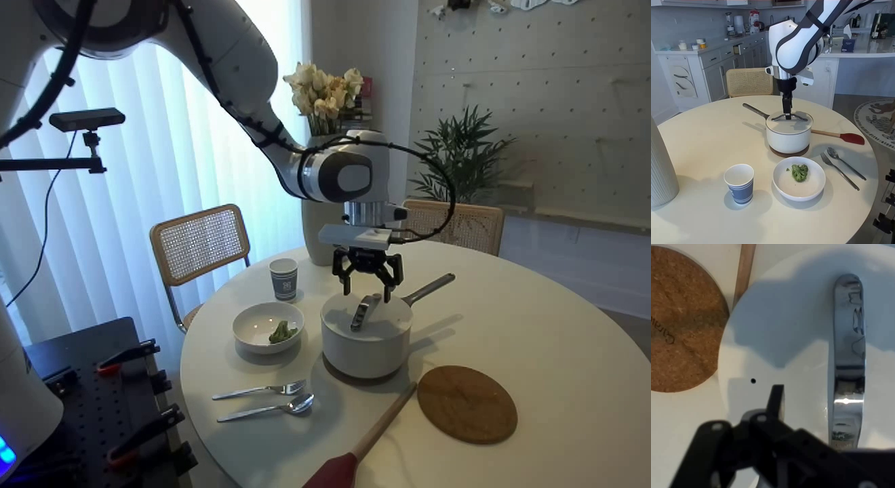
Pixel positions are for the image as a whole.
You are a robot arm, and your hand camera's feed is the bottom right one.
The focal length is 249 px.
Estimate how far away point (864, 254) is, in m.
0.170
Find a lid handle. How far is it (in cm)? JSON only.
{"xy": [848, 352], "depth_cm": 16.6}
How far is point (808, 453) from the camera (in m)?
0.085
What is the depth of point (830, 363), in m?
0.191
